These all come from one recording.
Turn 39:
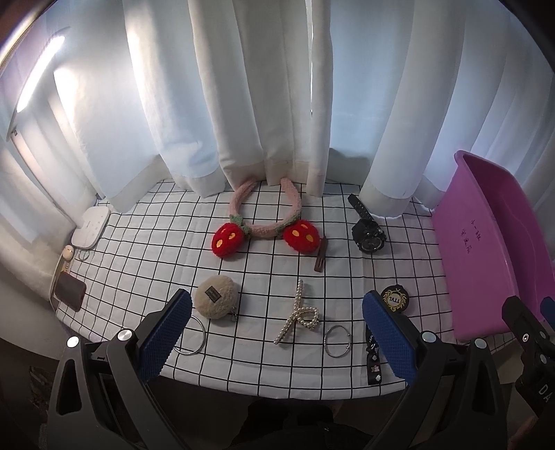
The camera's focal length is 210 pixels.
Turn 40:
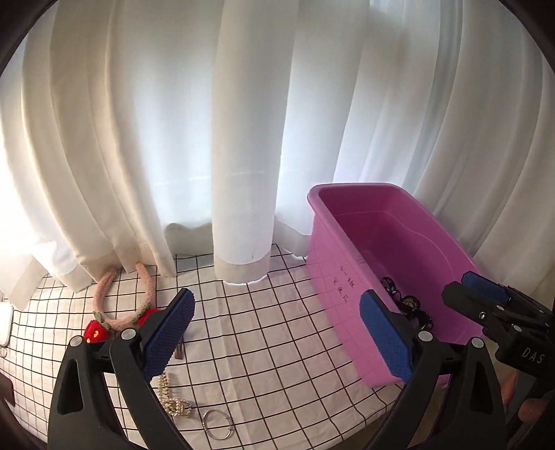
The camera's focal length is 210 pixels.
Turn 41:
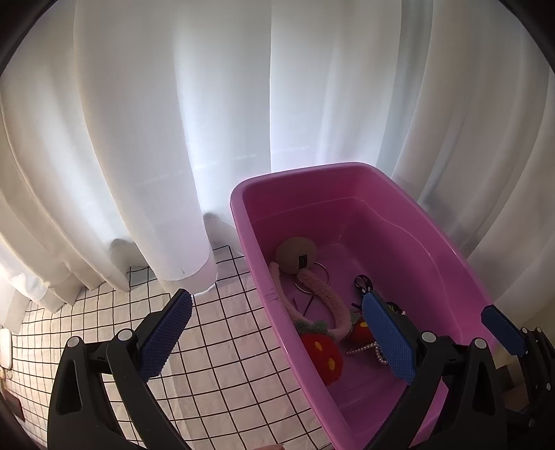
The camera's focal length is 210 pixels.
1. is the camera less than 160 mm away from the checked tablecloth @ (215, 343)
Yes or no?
No
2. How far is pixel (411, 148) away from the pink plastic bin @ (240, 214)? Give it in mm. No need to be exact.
About 314 mm
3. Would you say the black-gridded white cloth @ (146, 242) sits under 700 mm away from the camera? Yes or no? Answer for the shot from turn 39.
Yes
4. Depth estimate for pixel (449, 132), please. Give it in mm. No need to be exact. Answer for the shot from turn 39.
About 286 mm
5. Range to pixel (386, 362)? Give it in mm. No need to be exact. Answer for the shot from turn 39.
About 271 mm
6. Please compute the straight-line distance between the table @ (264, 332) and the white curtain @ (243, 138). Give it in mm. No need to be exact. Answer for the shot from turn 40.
About 311 mm
